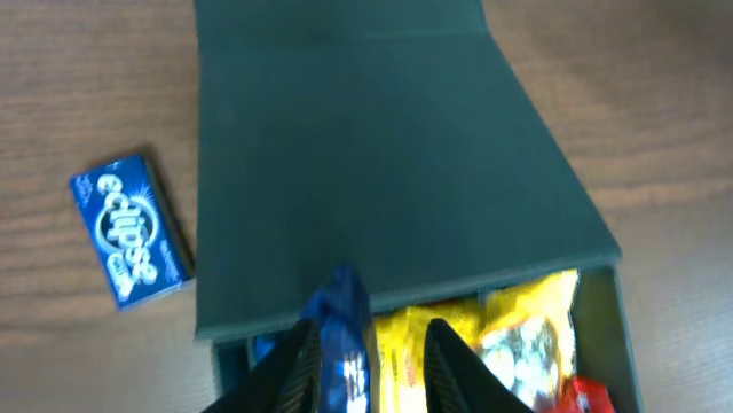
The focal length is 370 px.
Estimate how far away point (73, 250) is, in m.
0.212
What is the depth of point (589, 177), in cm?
28.0
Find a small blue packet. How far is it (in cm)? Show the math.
Location: (120, 205)
Endpoints: (106, 165), (156, 295)
Size in the image = sqrt((156 - 106)^2 + (295 - 165)^2) = 139 px
True size: about 7.5 cm
Depth = focal length * true size / size in the image = 370 * 7.5 / 139 = 20.0 cm
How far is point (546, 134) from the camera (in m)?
0.220
